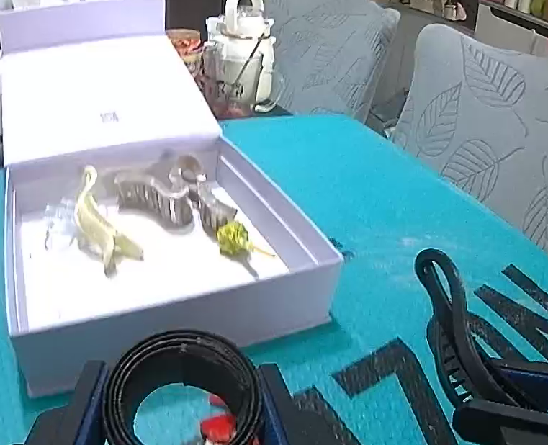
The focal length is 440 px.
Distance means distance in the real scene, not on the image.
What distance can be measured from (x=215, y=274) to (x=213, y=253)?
29 mm

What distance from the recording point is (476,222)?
0.485 metres

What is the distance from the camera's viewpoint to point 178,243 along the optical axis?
38.2 centimetres

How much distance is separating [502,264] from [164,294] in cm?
34.8

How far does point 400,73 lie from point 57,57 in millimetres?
2126

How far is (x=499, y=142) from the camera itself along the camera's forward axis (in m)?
0.609

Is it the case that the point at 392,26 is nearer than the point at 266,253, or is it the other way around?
the point at 266,253

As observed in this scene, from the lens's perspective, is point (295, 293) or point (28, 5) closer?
point (295, 293)

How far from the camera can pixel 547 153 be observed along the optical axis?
0.561m

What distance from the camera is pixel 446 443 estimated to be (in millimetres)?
251

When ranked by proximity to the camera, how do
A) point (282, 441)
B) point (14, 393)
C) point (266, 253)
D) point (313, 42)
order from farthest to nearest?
1. point (313, 42)
2. point (266, 253)
3. point (14, 393)
4. point (282, 441)

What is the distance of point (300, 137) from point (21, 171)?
1.181 feet

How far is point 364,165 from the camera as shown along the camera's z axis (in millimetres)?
555

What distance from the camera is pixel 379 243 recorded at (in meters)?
0.426

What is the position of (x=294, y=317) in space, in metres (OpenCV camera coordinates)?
(0.016, 0.066, 0.307)

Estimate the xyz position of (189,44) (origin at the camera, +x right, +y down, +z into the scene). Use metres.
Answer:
(-0.121, -0.282, 0.646)

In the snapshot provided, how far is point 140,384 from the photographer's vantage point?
0.106m

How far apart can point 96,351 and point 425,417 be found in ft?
0.721

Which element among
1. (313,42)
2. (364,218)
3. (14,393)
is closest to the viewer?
(14,393)

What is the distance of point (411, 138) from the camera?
70.2 cm

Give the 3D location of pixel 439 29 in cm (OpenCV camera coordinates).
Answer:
(29.1, -31.9, 65.7)

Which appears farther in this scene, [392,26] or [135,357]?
[392,26]

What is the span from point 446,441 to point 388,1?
7.991ft
